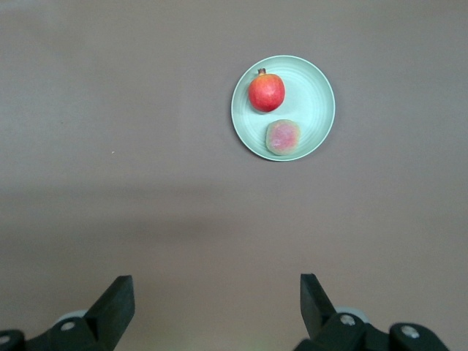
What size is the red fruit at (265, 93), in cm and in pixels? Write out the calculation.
Physical span ≈ 7.7 cm
Edges: (258, 110), (275, 74)
Span in the image = √((275 − 258)² + (110 − 74)²) = 40 px
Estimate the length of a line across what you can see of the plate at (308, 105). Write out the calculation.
Physical span ≈ 22.4 cm
Edges: (231, 108), (334, 108)
Span in the image = 334 − 231 = 103 px
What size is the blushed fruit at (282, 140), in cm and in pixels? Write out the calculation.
Physical span ≈ 7.3 cm
Edges: (281, 155), (284, 119)
Span in the image = √((284 − 281)² + (155 − 119)²) = 36 px
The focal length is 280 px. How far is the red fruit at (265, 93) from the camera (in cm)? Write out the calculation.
Depth = focal length × physical span ÷ span in the image = 280 × 7.7 ÷ 40 = 53.9 cm
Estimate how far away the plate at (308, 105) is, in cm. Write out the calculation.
Depth = focal length × physical span ÷ span in the image = 280 × 22.4 ÷ 103 = 60.9 cm
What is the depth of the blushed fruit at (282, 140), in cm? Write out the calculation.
Depth = focal length × physical span ÷ span in the image = 280 × 7.3 ÷ 36 = 56.8 cm
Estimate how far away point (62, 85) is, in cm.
62.3
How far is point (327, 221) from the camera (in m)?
0.66
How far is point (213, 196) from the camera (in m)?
0.65
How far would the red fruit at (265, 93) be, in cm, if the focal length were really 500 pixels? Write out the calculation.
Depth = focal length × physical span ÷ span in the image = 500 × 7.7 ÷ 40 = 96.2 cm
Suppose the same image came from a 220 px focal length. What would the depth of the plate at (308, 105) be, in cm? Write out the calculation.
Depth = focal length × physical span ÷ span in the image = 220 × 22.4 ÷ 103 = 47.8 cm
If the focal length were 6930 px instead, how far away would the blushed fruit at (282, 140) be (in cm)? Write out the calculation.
Depth = focal length × physical span ÷ span in the image = 6930 × 7.3 ÷ 36 = 1405.2 cm
